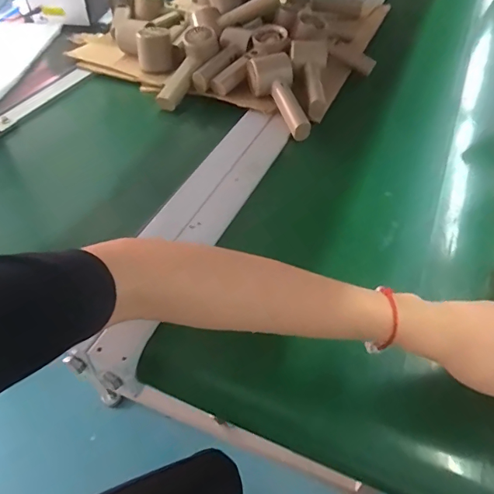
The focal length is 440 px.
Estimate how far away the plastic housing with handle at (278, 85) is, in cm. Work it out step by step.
Endpoints: (268, 54), (295, 140)
Physical size ≈ 13.6 cm
Size in the image = √((295 − 268)² + (140 − 54)²) = 90 px
Distance = focal length × physical size ÷ size in the image = 440 × 13.6 ÷ 90 = 66.5 cm
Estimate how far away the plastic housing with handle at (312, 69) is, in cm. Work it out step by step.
Endpoints: (313, 40), (311, 120)
Physical size ≈ 12.6 cm
Size in the image = √((313 − 311)² + (120 − 40)²) = 80 px
Distance = focal length × physical size ÷ size in the image = 440 × 12.6 ÷ 80 = 69.3 cm
